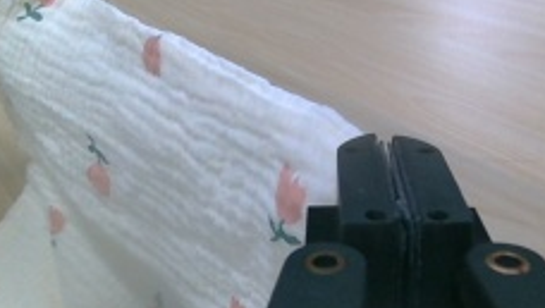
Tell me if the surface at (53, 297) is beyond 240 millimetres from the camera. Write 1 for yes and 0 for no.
1
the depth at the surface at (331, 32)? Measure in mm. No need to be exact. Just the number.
420
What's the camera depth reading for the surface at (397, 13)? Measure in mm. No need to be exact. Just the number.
408
